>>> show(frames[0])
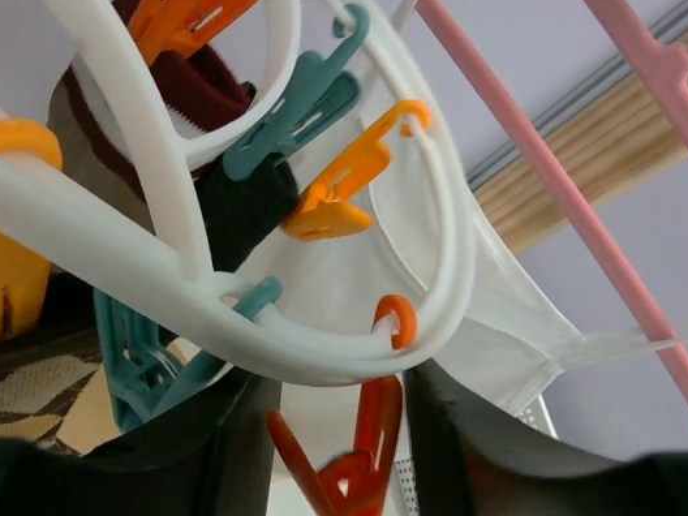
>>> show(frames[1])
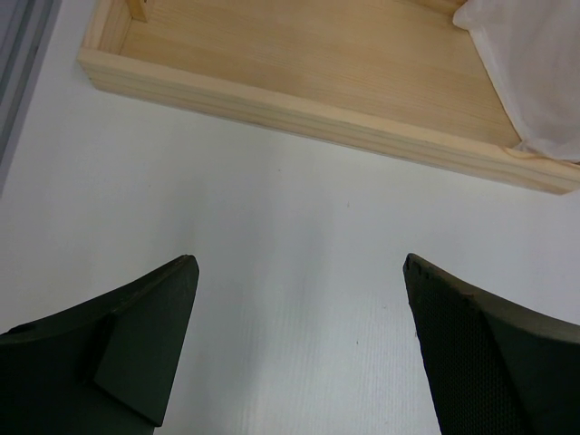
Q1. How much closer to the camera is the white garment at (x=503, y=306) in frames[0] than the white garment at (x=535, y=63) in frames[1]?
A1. 12.3cm.

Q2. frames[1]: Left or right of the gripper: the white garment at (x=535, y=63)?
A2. Right.

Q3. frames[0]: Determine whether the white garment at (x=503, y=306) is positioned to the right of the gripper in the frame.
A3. Yep.

